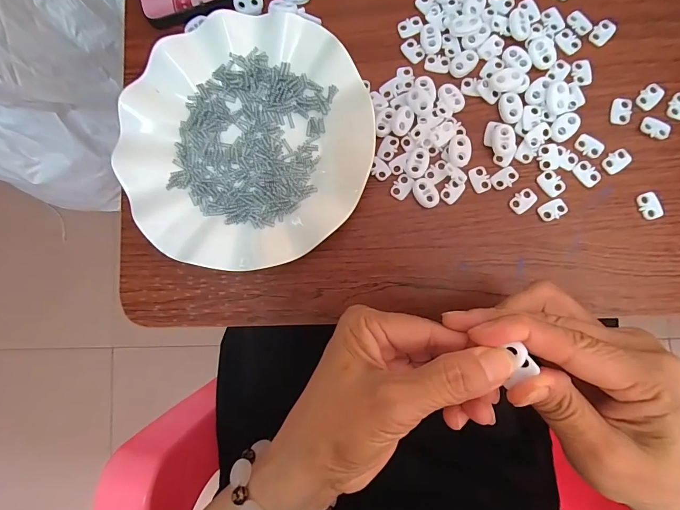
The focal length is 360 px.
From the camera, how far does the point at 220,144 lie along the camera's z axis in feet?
0.903

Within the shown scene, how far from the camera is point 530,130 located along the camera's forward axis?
256 millimetres

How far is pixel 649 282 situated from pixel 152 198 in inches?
14.17

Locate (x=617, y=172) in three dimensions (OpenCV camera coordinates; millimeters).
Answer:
(197, -59, 253)

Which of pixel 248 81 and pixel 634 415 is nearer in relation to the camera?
pixel 634 415

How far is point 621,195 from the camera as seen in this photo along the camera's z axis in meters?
0.252

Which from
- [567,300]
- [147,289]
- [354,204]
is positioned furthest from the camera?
[147,289]

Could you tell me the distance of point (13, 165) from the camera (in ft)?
1.846

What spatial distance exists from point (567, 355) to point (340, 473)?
0.379 ft

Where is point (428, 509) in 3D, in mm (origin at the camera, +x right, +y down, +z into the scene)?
(72, 206, 295)

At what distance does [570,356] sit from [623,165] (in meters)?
0.171

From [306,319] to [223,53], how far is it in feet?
0.701

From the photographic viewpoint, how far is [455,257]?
26.2cm

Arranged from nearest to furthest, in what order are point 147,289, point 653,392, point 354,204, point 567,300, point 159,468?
point 653,392, point 567,300, point 354,204, point 147,289, point 159,468

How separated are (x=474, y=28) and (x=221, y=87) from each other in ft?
0.641

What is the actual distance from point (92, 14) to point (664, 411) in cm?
69.4

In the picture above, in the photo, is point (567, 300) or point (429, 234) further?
point (429, 234)

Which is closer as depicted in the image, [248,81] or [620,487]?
[620,487]

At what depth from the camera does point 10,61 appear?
16.92 inches

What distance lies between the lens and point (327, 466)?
16.3 cm

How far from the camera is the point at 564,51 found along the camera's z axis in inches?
10.28

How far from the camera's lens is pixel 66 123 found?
0.524 meters

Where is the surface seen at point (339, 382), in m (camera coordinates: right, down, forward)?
(0.000, 0.062, 0.176)
